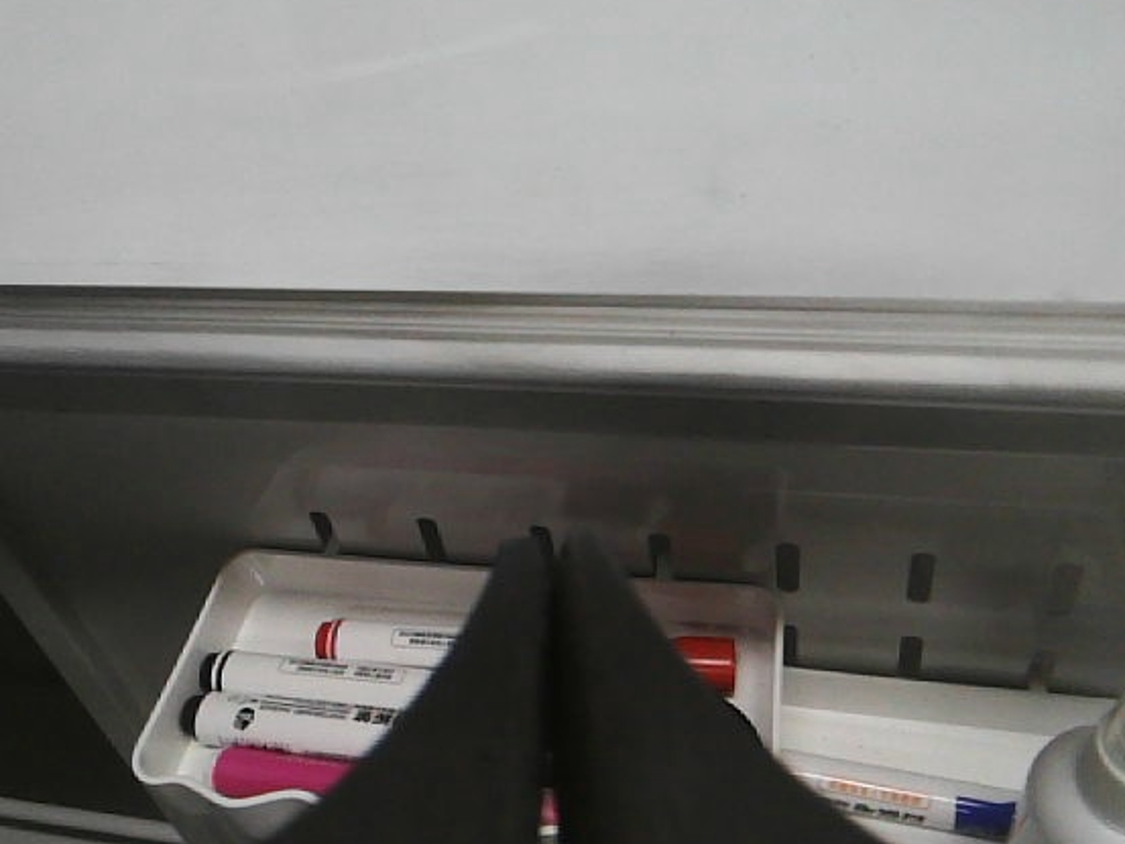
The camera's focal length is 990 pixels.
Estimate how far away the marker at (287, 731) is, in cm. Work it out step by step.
Actual span ≈ 1.6 cm
Edges: (286, 750), (291, 699)
Span in pixels = sqrt((291 - 286)^2 + (750 - 699)^2) = 51 px
Depth = focal length * actual span / span in pixels = 990 * 1.6 / 51 = 31.1 cm
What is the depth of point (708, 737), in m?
0.073
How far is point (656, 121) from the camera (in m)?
0.222
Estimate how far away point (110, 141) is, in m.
0.249
